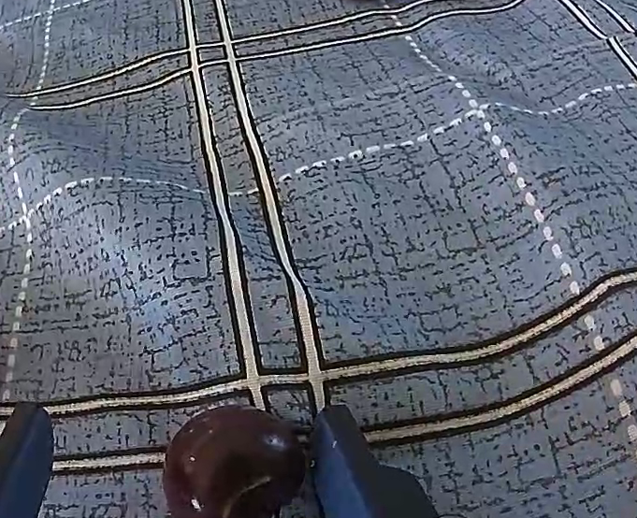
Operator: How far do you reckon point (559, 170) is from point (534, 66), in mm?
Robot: 52 millimetres
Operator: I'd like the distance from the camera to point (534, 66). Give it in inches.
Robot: 7.2 inches
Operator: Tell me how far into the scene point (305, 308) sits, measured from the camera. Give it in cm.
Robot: 13.2 centimetres
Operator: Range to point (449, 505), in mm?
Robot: 108 millimetres
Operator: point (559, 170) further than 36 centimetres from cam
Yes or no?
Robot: no
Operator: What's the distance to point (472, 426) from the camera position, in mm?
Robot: 118 millimetres
